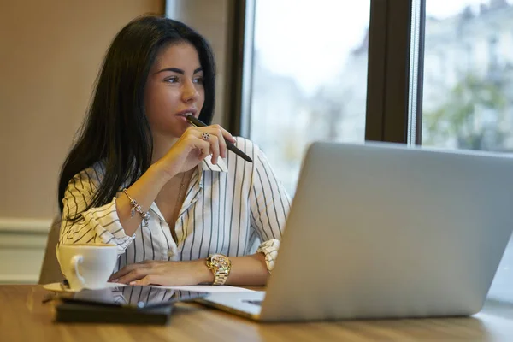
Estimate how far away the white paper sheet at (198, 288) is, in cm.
117.7
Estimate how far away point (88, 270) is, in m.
0.977
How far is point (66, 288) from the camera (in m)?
1.055
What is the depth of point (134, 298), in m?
0.924
